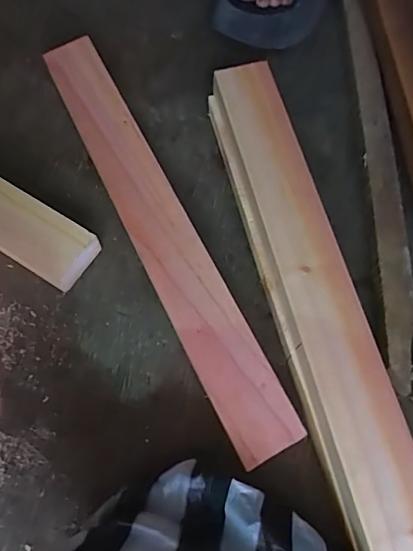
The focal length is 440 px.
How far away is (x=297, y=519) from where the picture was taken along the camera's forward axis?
1.019 ft

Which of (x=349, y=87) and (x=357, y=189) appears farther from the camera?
(x=349, y=87)

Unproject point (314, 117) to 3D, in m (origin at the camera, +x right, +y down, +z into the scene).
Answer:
(0.131, -0.191, 0.533)

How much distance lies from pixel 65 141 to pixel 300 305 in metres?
0.313

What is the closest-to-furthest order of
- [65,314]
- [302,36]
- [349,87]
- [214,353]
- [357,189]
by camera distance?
[214,353] → [65,314] → [357,189] → [349,87] → [302,36]

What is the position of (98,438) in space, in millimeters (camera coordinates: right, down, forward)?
(-93, 140, 384)

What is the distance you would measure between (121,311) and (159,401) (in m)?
0.091

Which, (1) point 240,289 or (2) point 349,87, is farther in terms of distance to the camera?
(2) point 349,87

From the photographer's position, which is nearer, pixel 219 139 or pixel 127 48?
pixel 219 139

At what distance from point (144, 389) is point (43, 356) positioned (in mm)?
98

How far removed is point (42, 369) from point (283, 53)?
1.474 ft

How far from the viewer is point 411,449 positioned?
0.316 meters

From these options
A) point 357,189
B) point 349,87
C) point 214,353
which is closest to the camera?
point 214,353

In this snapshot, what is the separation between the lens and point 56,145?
491 millimetres

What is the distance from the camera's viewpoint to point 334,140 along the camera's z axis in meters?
0.501

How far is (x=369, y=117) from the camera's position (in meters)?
0.496

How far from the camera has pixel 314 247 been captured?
37.3 centimetres

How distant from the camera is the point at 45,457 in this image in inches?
14.86

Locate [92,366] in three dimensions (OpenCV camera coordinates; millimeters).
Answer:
(-104, 84, 407)

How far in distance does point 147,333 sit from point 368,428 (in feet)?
0.674

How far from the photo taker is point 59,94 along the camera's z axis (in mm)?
499

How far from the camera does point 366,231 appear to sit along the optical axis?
444 mm

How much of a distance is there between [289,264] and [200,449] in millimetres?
172
